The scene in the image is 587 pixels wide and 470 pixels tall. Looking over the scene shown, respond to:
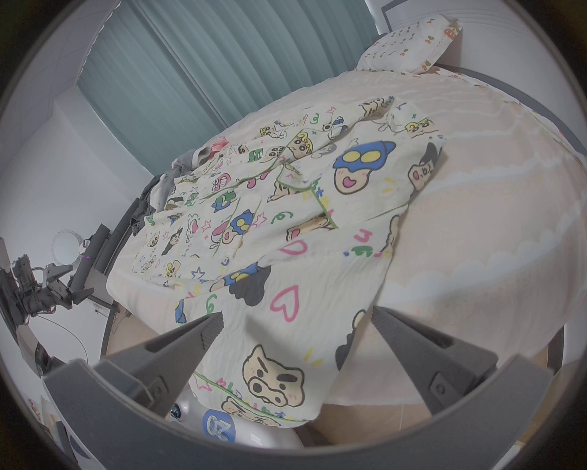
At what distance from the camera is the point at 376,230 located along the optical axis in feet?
0.317

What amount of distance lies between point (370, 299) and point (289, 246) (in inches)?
2.53

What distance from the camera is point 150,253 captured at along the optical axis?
0.964ft

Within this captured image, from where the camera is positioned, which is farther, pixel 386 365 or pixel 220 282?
pixel 220 282

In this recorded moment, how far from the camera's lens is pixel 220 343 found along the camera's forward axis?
0.102 meters

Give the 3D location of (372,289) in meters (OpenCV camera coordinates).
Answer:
(0.046, 0.031, 0.083)

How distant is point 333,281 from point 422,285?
54mm

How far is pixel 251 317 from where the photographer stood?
0.332ft

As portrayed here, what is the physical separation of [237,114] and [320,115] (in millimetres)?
1588

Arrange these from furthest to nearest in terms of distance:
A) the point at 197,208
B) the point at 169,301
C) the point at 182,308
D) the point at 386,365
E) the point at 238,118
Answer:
1. the point at 238,118
2. the point at 197,208
3. the point at 169,301
4. the point at 182,308
5. the point at 386,365

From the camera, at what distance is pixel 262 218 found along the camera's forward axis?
0.165 m

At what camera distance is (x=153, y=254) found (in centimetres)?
28.3

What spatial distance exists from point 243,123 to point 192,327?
43.67 inches

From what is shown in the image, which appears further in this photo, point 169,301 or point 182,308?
point 169,301

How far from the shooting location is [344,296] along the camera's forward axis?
85mm

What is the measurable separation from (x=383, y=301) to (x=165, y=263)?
304mm

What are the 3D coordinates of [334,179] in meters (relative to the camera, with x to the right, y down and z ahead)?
(0.033, -0.044, 0.119)

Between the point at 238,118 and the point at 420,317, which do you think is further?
the point at 238,118

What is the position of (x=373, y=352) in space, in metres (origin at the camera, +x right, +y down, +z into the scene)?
(0.045, 0.065, 0.070)

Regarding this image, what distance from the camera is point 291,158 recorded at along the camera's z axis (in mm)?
211

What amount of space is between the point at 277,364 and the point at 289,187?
0.151 m

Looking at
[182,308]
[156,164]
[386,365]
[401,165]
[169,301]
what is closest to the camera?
[386,365]

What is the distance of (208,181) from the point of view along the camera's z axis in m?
0.336
